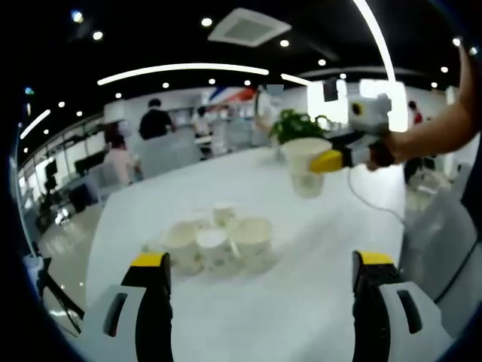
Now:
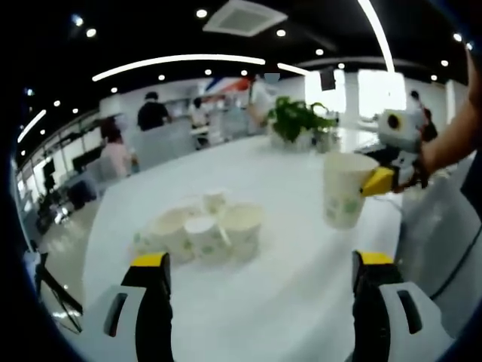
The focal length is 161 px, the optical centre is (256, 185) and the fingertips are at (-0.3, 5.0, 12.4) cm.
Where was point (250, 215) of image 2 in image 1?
[261, 229]
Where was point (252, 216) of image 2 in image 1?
[262, 230]
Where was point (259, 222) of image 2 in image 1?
[269, 236]
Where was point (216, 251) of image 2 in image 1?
[227, 264]
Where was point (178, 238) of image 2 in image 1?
[189, 251]
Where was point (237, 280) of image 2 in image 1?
[247, 291]
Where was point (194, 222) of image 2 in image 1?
[205, 236]
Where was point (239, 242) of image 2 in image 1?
[250, 255]
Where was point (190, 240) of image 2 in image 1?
[201, 253]
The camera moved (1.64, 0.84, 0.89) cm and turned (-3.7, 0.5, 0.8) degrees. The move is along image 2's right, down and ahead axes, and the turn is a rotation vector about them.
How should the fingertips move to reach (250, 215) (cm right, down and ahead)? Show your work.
Match in image 1: (261, 229)
Lens distortion: small
With the camera's turn undone = (261, 229) rotated by (3.7, -0.5, -0.8) degrees = (260, 218)
Shift in x = 260 - 250 = 10 px
Pixels from centre = 260 - 256 = 4 px
Depth = (focal length × move right - pixels from centre × move ahead) / shift = (161 × 1.64 - 4 × 0.89) / 10 = (264.04 - 3.56) / 10 = 260.48 / 10 = 26.0 cm
Right of the camera = (x - centre x) × depth / focal length = (250 - 256) × 26.0 / 161 = -1.0 cm
Down from the camera = (y - centre y) × depth / focal length = (215 - 185) × 26.0 / 161 = 4.8 cm
From the fingertips = (right, down, depth) - fingertips = (-1.0, 4.8, 26.0) - (-0.3, 5.0, 12.4) = (-0.7, -0.2, 13.6) cm
Would closing now pinch that exact spot? no
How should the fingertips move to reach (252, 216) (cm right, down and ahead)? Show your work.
Match in image 1: (262, 230)
Lens distortion: small
With the camera's turn undone = (262, 230) rotated by (3.7, -0.5, -0.8) degrees = (261, 219)
Shift in x = 261 - 252 = 9 px, too small to triangulate
Depth ≈ 25.0 cm
Right of the camera = (x - centre x) × depth / focal length = (252 - 256) × 25.0 / 161 = -0.6 cm
Down from the camera = (y - centre y) × depth / focal length = (216 - 185) × 25.0 / 161 = 4.8 cm
From the fingertips = (right, down, depth) - fingertips = (-0.6, 4.8, 25.0) - (-0.3, 5.0, 12.4) = (-0.3, -0.2, 12.6) cm
Would closing now pinch that exact spot? no
